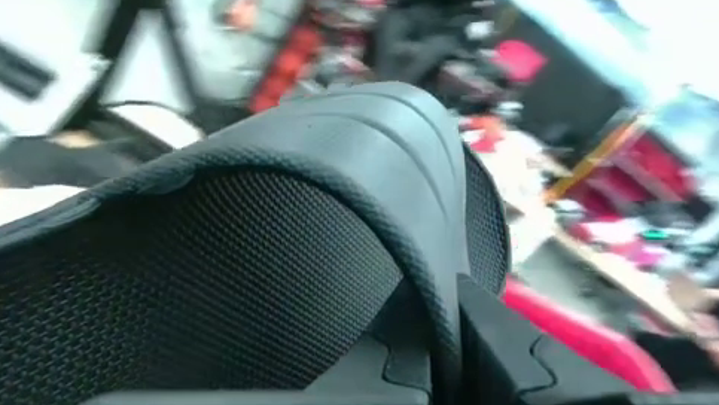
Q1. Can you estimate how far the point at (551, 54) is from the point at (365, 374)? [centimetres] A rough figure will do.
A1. My estimate is 464 cm.

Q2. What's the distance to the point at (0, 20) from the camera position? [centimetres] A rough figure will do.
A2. Roughly 68 cm.

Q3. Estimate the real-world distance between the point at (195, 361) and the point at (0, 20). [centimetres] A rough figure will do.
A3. About 76 cm apart.

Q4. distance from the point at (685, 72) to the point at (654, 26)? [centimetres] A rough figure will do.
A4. My estimate is 48 cm.

